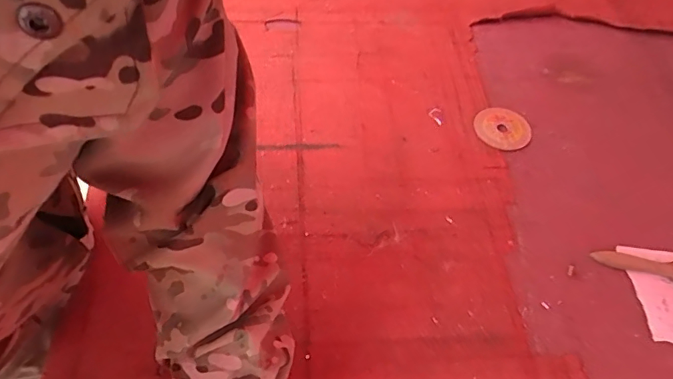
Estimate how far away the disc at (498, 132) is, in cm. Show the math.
Edges: (473, 129), (531, 129)
True span: about 8.3 cm
Span in pixels = 531 - 473 = 58 px
Focal length: about 480 px
Distance from the camera = focal length * true span / span in pixels = 480 * 8.3 / 58 = 68.7 cm
